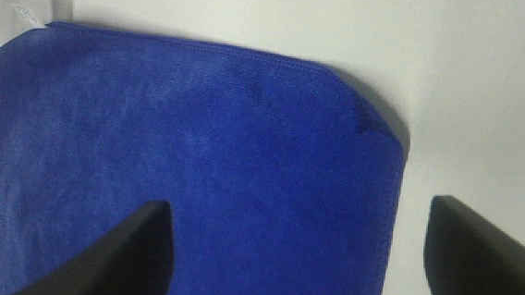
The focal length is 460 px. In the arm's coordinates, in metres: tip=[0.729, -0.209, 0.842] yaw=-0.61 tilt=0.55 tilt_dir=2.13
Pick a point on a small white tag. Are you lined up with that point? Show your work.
Small white tag: at (25, 14)
Where the gripper would land: (401, 150)
Error right in the image ≈ -0.288 m
Error up in the image ≈ 0.065 m
Image right, in the arm's axes = (cos(yaw), sin(yaw)) = (cos(-0.61), sin(-0.61)) = (0.820, -0.573)
Image up, in the arm's axes = (-sin(yaw), cos(yaw)) = (0.573, 0.820)
Move = error right * image right + error up * image up = -0.288 * (0.820, -0.573) + 0.065 * (0.573, 0.820) = (-0.199, 0.218) m
Goal = tip + move = (0.729, -0.209) + (-0.199, 0.218) = (0.530, 0.009) m
Length of the move = sqrt((-0.199)^2 + 0.218^2) = 0.295 m
Lined up (within 0.02 m)? 0.295 >= 0.02, so no
